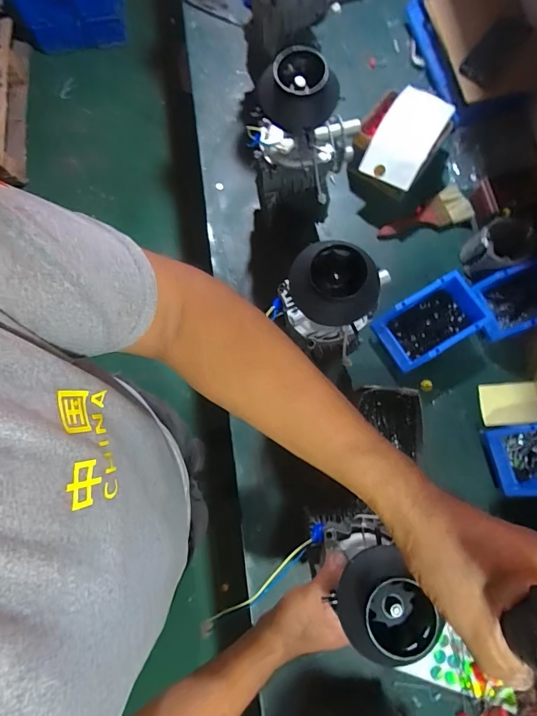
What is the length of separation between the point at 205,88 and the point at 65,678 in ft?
3.648

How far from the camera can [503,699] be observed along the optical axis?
2.010ft

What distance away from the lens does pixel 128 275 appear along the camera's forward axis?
0.238m

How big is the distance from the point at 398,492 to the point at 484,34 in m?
0.998

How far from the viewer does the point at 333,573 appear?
1.475 feet

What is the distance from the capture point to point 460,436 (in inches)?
28.13

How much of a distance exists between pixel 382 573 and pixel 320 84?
578 mm

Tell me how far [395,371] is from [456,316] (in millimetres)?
161

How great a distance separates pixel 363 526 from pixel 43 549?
15.58 inches

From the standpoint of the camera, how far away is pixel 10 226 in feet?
0.564

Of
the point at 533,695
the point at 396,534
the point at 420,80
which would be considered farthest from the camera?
the point at 420,80

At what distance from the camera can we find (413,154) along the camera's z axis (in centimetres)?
69.5

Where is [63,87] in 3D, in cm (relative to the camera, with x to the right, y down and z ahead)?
(-100.9, -133.0, 182.2)

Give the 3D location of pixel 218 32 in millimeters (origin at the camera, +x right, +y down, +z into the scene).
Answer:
(-125, -809, 920)

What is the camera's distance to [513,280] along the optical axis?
74.9 cm

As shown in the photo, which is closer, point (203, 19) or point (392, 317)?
point (392, 317)

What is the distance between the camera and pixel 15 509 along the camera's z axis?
167mm

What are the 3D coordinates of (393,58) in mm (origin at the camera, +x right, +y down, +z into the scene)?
(302, -727, 898)

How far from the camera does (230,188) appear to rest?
2.753 feet

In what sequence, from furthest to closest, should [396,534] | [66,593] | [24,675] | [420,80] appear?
[420,80] > [396,534] > [66,593] > [24,675]

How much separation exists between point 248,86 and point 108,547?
1.020 m

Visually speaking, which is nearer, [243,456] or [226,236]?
[243,456]
